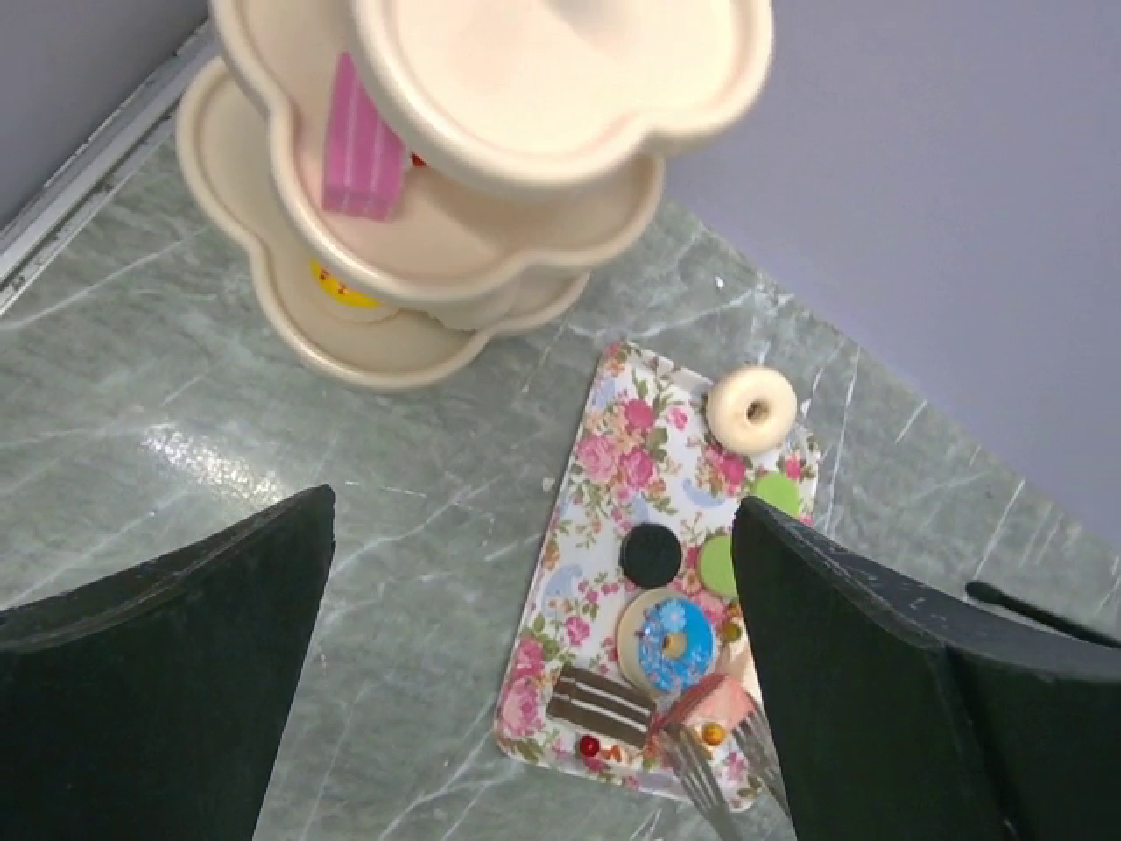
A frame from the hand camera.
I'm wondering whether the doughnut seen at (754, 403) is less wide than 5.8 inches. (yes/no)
yes
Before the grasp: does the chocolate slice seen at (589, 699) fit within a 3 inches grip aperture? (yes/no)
yes
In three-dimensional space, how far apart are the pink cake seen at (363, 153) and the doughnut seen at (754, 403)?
about 13.7 inches
